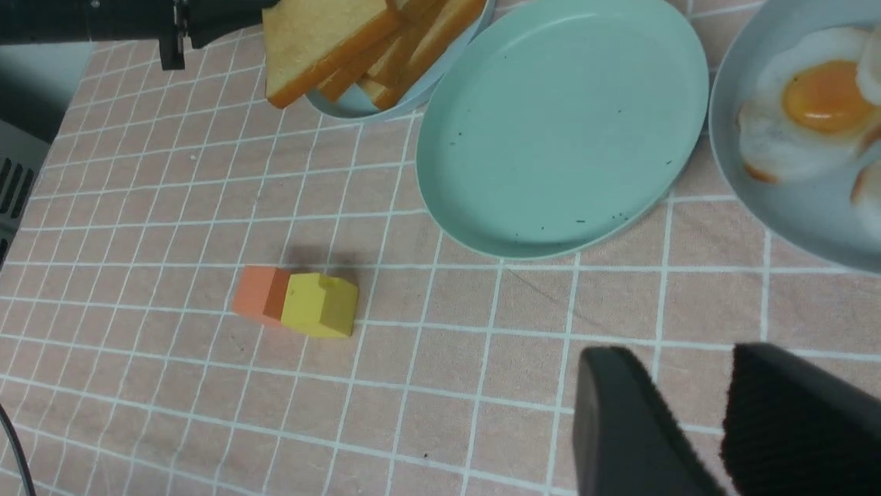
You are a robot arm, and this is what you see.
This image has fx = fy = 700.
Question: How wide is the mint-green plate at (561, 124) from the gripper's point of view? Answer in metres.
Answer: ~0.187 m

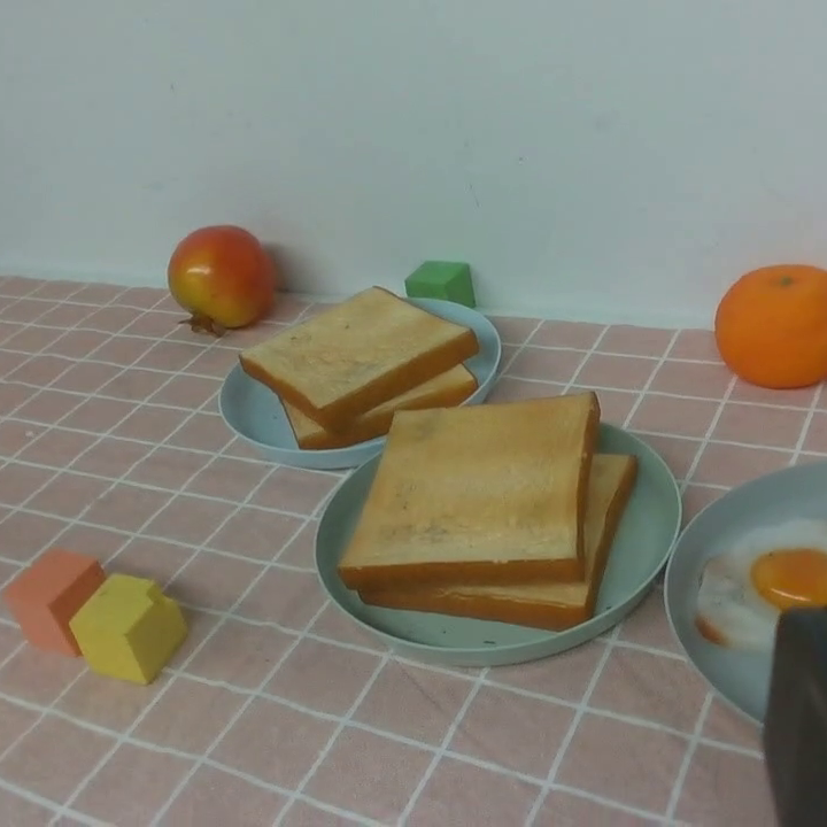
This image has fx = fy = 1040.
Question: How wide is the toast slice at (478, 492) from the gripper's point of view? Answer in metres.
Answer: ~0.112 m

